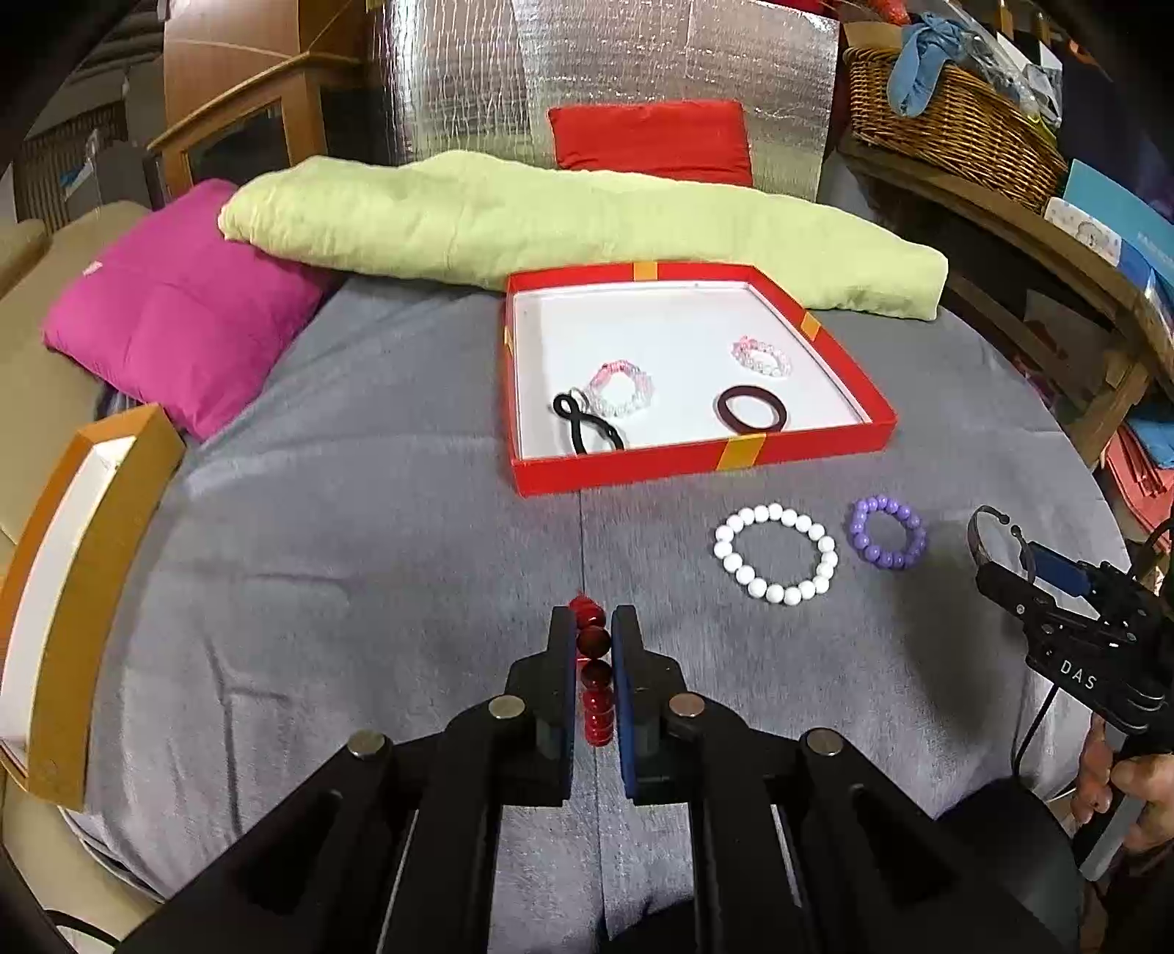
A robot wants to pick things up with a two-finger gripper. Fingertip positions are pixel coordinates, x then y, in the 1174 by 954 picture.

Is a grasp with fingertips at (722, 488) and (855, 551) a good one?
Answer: No

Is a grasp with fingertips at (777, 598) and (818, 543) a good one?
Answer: No

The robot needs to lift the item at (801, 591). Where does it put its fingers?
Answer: [[762, 621], [790, 502]]

